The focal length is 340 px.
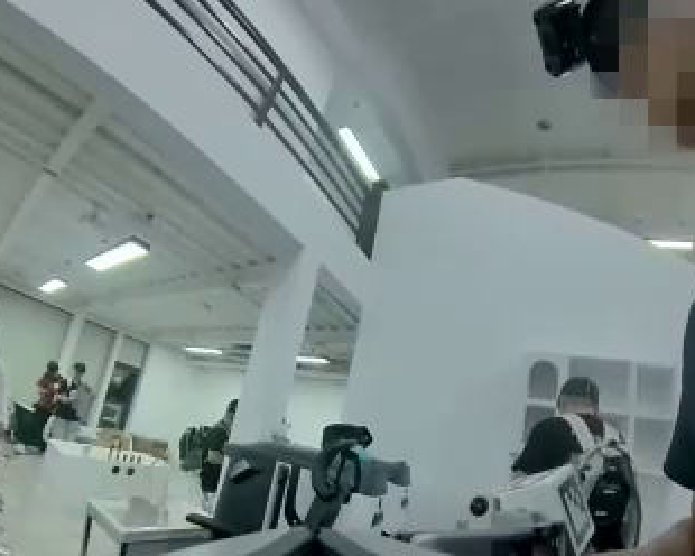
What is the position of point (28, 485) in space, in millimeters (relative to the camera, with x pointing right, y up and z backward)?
(-3601, -2103, -2337)

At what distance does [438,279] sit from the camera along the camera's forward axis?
285.9 cm

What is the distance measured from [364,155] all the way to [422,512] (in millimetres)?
5205

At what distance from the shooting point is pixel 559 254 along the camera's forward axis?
247.8cm

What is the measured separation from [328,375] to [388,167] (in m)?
3.586

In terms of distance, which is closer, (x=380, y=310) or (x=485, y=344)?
(x=485, y=344)

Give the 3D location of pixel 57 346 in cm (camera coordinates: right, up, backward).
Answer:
(-493.0, -89.4, -453.2)

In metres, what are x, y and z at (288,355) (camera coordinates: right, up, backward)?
(-0.383, -0.492, -2.130)

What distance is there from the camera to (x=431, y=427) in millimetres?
2202

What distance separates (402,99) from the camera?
4.614 meters

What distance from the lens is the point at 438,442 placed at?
211.2 centimetres

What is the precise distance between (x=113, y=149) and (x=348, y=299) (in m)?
2.157

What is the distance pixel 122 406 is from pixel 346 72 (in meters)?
5.712

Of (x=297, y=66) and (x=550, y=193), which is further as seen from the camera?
(x=550, y=193)

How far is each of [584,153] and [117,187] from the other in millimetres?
6022

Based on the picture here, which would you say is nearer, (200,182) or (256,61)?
(200,182)

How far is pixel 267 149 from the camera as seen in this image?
6.963ft

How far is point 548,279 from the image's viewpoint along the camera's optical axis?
2410 mm

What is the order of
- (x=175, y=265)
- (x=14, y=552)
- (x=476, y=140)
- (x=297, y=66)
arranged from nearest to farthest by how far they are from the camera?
1. (x=14, y=552)
2. (x=297, y=66)
3. (x=175, y=265)
4. (x=476, y=140)

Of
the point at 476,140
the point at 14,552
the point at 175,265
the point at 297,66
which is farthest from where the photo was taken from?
the point at 476,140

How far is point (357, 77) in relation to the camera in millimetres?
3889

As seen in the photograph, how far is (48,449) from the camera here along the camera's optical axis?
8.847 feet

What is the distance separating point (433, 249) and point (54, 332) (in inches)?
235.38
